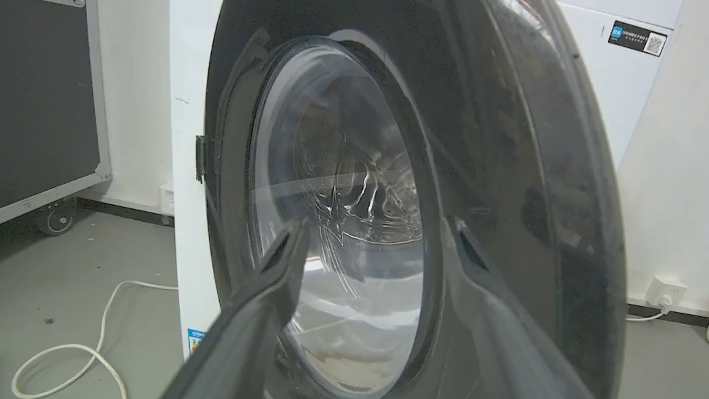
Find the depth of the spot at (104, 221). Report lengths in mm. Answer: Looks like 1191 millimetres.
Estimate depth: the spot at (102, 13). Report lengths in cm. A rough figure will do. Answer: I'd estimate 99 centimetres.
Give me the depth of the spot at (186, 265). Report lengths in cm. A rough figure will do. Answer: The depth is 55 centimetres.
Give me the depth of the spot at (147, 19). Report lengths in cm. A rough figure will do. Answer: Estimated at 98 centimetres.
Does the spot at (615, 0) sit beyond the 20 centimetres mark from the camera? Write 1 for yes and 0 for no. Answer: 1
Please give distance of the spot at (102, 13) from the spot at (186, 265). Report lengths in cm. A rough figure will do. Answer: approx 91 centimetres
